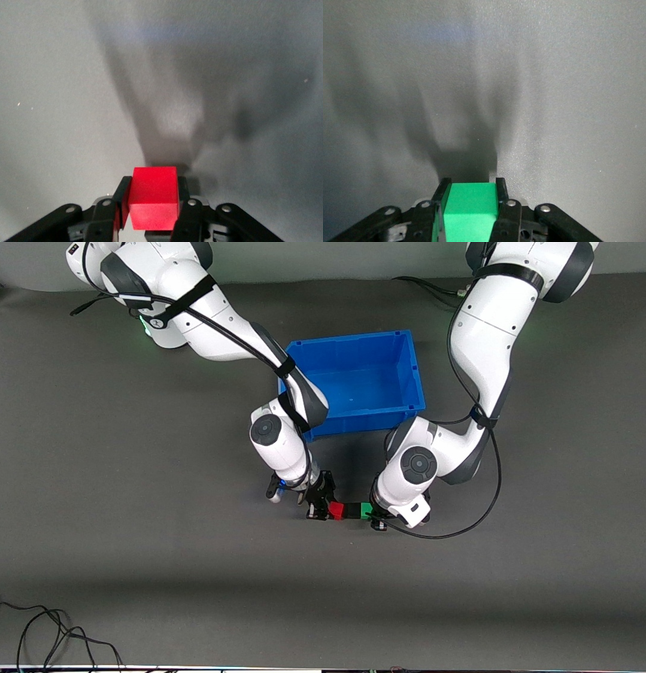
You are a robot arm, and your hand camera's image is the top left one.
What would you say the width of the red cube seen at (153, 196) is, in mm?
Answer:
34 millimeters
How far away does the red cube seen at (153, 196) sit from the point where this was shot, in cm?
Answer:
13.2 centimeters
